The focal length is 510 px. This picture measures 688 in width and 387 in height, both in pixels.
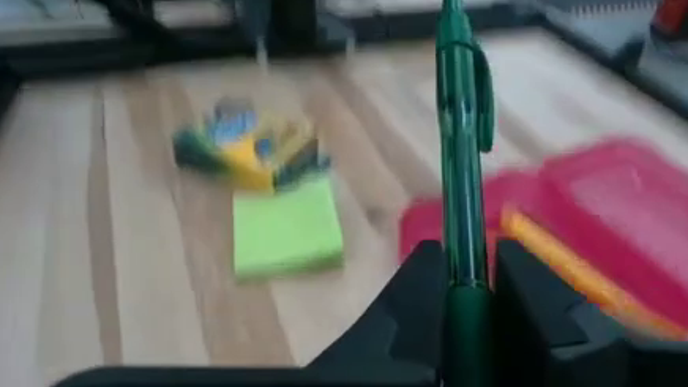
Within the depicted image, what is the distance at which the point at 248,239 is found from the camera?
37.8 centimetres

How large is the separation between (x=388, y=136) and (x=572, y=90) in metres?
0.26

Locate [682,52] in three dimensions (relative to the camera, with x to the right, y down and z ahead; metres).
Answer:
(1.990, -0.825, 2.760)

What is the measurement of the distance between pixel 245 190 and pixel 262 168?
3.0 cm

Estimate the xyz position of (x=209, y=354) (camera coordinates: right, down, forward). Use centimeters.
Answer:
(-7.8, 9.4, 31.5)

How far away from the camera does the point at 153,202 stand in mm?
418

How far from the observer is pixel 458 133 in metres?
0.12

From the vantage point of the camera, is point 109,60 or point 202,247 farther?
point 109,60

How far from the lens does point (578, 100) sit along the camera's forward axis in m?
0.57

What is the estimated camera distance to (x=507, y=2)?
782 mm

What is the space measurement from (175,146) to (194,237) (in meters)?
0.10

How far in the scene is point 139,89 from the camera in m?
0.55

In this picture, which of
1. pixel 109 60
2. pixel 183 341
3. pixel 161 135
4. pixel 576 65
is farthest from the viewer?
pixel 576 65

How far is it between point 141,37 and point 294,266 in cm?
34.3

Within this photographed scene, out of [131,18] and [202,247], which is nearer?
[202,247]

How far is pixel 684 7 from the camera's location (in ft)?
8.64

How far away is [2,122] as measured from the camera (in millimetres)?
495

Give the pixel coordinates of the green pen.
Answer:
(456, 138)
